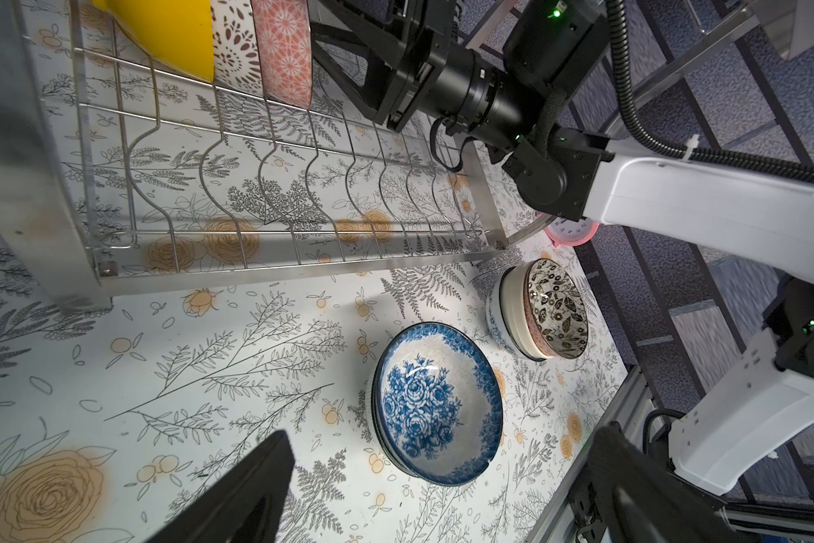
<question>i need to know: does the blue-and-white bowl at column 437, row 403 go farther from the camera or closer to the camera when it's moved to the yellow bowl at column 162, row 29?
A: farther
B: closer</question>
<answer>B</answer>
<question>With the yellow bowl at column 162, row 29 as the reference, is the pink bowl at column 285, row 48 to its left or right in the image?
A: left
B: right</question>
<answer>B</answer>
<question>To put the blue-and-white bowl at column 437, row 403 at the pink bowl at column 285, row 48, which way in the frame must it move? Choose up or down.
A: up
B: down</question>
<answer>A</answer>
